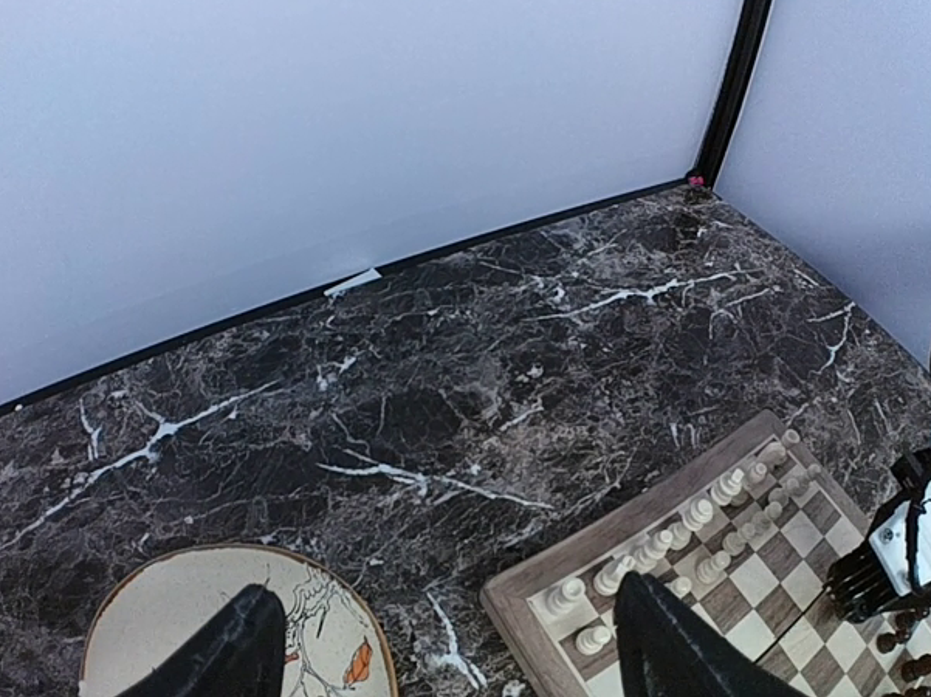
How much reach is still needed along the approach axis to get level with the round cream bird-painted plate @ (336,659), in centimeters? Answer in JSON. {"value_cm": 10.2}
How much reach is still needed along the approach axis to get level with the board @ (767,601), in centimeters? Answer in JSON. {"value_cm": 11.6}
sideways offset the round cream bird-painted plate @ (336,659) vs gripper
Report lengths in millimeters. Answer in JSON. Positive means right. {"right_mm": -63}
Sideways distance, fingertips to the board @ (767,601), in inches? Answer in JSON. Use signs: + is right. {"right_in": 8.5}
